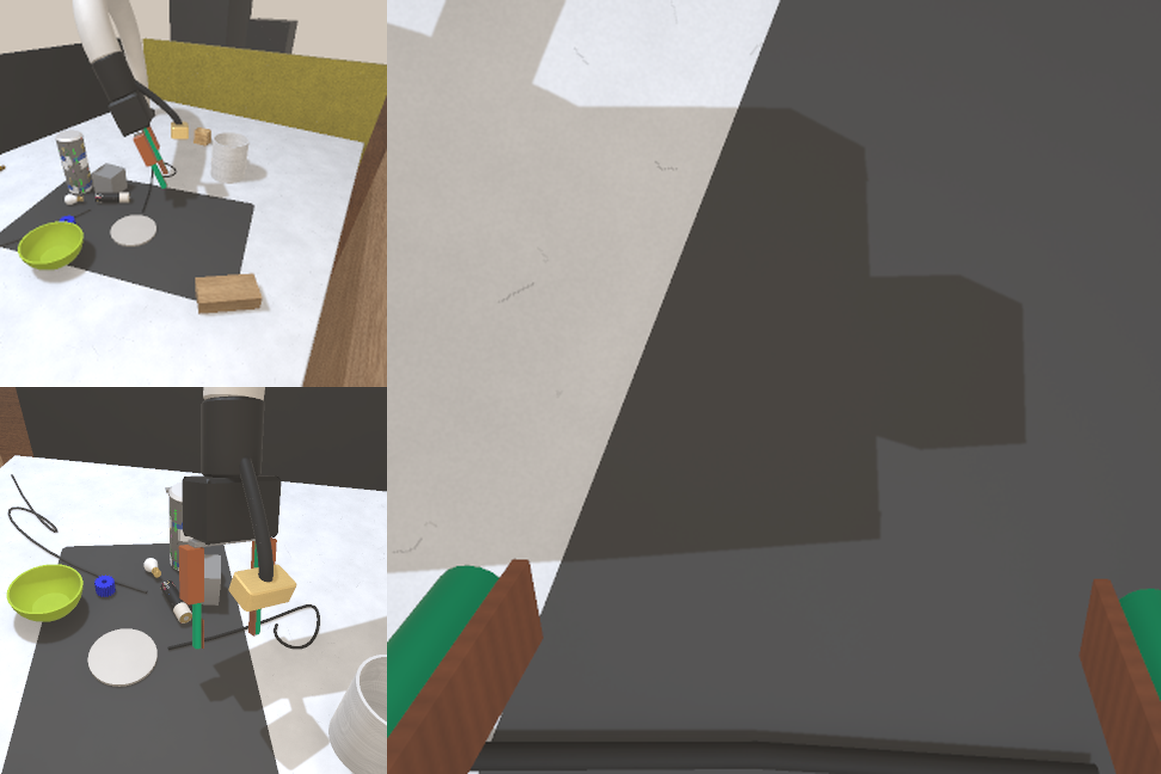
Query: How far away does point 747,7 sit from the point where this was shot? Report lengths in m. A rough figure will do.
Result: 0.14
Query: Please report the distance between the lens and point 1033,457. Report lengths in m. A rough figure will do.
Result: 0.14
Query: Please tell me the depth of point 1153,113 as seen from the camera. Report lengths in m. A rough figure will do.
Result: 0.14
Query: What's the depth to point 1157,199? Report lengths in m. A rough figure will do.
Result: 0.14
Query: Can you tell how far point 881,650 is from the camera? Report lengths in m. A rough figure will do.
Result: 0.14
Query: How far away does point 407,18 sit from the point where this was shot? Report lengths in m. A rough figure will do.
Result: 0.14
